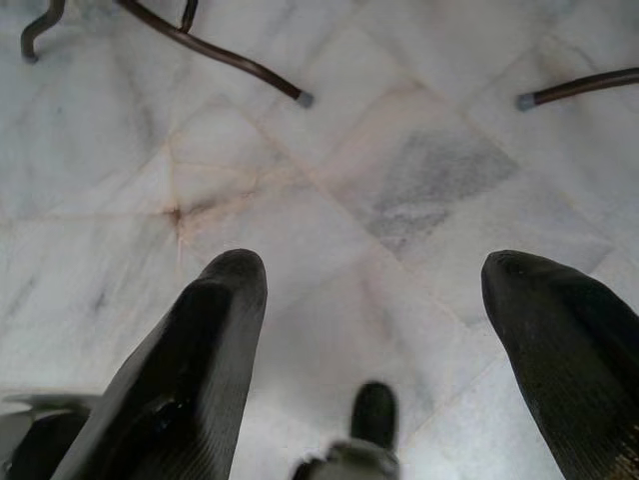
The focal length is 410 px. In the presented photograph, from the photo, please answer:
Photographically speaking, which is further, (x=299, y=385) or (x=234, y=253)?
(x=299, y=385)

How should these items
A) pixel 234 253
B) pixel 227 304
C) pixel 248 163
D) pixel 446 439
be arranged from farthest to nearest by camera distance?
pixel 248 163
pixel 446 439
pixel 234 253
pixel 227 304

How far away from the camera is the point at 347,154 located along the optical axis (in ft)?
2.283

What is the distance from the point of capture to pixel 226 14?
0.809 m

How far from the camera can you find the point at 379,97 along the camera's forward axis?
711 millimetres

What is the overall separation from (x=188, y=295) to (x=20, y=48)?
1121mm

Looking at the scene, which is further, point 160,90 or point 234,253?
point 160,90

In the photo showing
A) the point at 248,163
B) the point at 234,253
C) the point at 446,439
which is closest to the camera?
the point at 234,253

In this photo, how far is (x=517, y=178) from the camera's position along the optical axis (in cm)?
64.6

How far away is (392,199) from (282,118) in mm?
250

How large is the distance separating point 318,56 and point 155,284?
0.511 meters

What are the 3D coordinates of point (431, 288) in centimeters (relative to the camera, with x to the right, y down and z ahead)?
(17.8, 7.7, 63.6)

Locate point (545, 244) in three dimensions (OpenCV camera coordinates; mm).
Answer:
(352, 7, 622)

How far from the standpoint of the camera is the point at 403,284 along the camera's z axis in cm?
64.4

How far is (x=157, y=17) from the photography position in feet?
2.096

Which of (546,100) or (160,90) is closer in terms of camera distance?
(546,100)

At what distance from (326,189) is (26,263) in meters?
0.611

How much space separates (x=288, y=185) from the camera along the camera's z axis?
702 mm

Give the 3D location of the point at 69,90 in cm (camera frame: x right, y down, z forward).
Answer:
(-52.8, -31.6, 84.9)

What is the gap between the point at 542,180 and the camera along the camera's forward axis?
0.640 meters

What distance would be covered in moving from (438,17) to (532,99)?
25.3 cm

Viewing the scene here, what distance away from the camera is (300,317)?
0.661m

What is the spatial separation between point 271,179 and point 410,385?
0.407 metres
